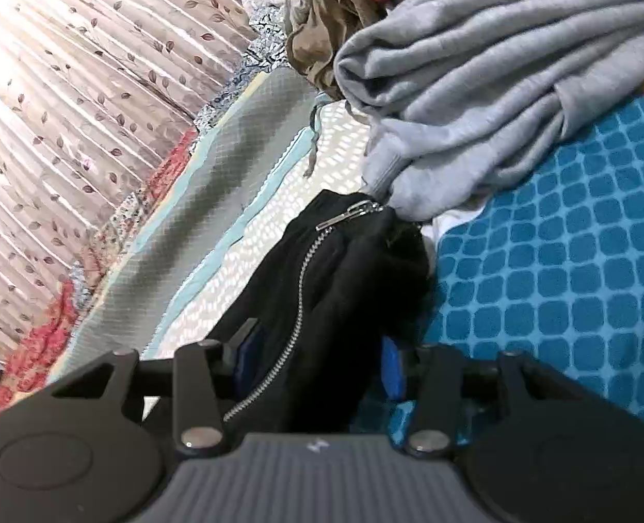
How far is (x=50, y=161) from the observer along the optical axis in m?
1.15

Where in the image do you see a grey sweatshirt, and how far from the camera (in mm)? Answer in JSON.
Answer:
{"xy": [503, 59], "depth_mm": 130}

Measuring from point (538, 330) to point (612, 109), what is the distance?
0.10 m

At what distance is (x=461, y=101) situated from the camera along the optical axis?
15.0cm

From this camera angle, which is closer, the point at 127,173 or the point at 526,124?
the point at 526,124

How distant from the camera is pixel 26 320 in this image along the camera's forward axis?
1.31 meters

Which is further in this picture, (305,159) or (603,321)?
(305,159)

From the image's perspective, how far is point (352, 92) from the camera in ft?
0.58

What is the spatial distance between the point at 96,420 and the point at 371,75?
0.17m

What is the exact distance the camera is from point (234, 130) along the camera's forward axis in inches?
26.63

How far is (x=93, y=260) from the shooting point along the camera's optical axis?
1091 millimetres

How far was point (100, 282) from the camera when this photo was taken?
3.451ft

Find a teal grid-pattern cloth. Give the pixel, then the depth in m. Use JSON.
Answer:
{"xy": [581, 240], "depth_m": 0.109}

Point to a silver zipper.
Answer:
[302,265]

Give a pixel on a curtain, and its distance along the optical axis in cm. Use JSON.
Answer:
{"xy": [39, 85], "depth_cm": 104.1}

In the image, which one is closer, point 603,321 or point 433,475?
point 433,475

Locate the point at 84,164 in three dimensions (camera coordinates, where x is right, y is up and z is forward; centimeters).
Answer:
(-88.4, 35.0, 121.3)

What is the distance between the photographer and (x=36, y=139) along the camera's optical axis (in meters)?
1.10

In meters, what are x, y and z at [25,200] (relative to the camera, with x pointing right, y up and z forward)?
(-1.148, 0.219, 1.157)

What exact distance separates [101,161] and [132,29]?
0.51 m

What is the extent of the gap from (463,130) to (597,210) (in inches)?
2.65
